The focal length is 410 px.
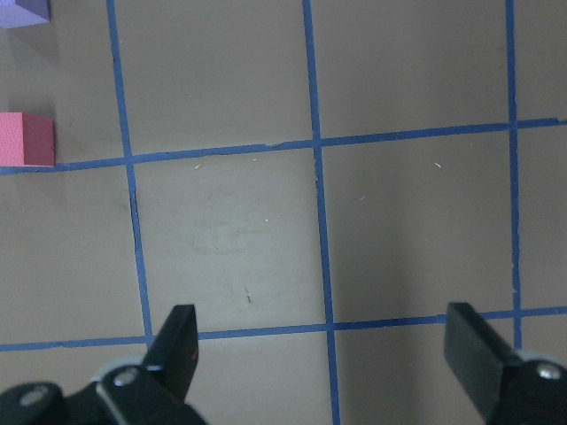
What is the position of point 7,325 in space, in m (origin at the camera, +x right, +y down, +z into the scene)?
(-0.383, 0.155, 0.557)

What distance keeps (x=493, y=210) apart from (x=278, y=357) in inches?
13.15

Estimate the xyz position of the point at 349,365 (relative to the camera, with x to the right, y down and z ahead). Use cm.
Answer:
(7.8, 20.4, 54.8)

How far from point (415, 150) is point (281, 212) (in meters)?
0.183

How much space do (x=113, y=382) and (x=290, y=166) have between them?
43.7cm

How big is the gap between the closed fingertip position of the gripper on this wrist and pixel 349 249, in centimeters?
37.6

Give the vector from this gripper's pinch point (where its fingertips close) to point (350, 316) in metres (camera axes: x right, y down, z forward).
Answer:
(0.066, 0.099, 0.381)

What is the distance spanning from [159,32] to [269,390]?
48.1 centimetres

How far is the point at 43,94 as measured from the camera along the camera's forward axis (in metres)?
0.520

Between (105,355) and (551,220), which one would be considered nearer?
(551,220)

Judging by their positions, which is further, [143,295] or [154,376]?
[143,295]

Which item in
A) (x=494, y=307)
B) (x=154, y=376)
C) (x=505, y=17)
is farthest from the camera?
(x=494, y=307)

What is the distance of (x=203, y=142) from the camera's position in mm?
520

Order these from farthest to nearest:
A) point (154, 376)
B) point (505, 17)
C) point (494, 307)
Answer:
point (494, 307)
point (505, 17)
point (154, 376)

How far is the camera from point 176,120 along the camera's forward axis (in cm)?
51.8

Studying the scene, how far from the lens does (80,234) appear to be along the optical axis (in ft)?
1.770

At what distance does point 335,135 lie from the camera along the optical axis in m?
0.514

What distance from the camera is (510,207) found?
1.696 feet

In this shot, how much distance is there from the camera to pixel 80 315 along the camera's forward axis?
0.552 metres

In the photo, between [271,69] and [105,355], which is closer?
[271,69]

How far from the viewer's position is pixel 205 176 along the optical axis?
0.525 m

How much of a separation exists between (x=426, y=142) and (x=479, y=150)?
0.066 meters

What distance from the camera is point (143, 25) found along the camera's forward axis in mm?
506

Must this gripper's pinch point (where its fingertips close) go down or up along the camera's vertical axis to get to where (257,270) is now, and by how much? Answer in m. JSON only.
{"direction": "down", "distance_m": 0.038}

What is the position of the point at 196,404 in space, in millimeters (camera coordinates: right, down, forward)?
(-128, 262, 561)

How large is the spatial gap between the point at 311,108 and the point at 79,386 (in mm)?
486

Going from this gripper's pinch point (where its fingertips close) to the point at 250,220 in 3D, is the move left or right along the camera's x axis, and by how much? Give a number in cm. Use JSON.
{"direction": "left", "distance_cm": 6.3}
